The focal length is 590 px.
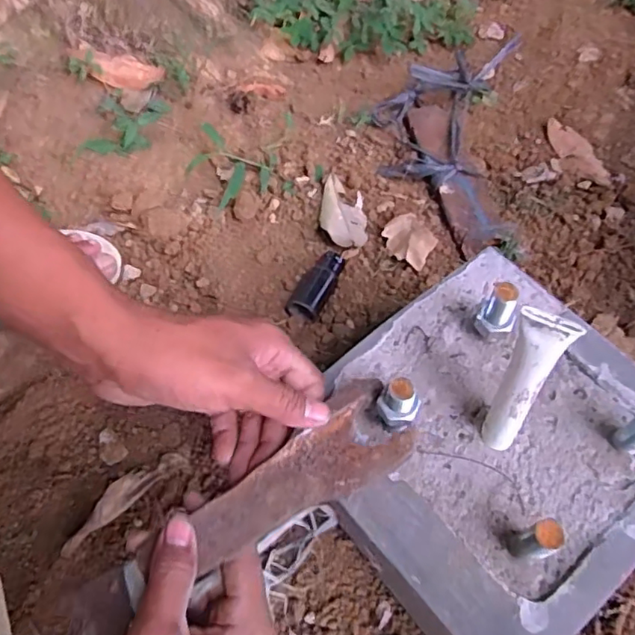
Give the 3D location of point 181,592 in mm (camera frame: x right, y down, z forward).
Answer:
(-68, 137, 294)

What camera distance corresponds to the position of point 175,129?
703 mm

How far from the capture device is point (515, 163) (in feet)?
2.269

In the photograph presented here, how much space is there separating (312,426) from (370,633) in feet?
0.563

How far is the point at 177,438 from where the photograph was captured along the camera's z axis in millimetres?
503

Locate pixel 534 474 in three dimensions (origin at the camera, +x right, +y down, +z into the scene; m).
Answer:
(0.132, 0.095, 0.357)

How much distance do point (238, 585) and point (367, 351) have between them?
16.9 centimetres

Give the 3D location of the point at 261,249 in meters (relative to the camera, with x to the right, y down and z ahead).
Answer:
(-0.058, -0.070, 0.608)

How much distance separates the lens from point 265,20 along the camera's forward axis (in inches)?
32.39

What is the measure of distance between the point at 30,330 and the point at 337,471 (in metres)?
0.184

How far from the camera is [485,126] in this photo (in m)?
0.739

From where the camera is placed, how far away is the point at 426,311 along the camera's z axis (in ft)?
1.372

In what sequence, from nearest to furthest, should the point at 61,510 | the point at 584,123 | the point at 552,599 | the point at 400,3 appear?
the point at 552,599 < the point at 61,510 < the point at 584,123 < the point at 400,3

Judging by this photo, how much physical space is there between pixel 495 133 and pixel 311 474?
55.7 centimetres

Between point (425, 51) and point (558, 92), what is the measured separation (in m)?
0.191

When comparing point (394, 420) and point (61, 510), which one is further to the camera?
point (61, 510)

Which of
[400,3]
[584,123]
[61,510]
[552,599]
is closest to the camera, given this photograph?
[552,599]

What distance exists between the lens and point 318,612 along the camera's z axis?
0.418 m

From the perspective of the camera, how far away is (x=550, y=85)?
29.25 inches

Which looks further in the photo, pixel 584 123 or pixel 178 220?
pixel 584 123

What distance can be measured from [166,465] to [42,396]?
129mm

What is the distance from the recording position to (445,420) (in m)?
0.376

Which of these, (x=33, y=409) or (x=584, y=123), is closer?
(x=33, y=409)
